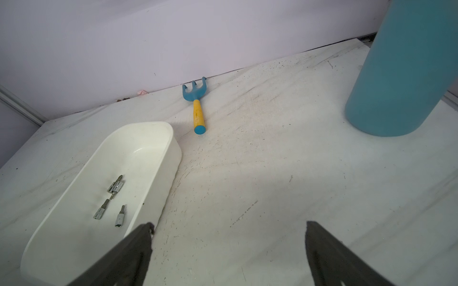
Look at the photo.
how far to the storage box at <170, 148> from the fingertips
0.208 m
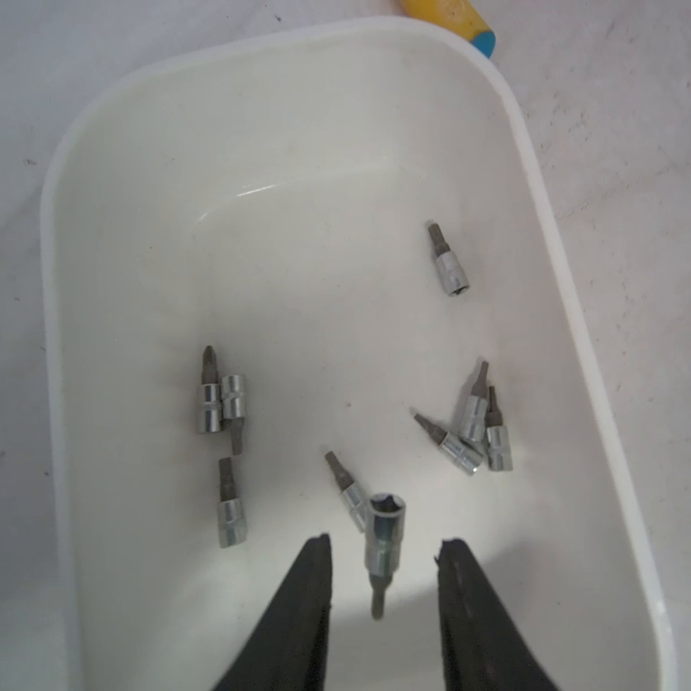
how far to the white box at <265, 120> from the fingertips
0.163 m
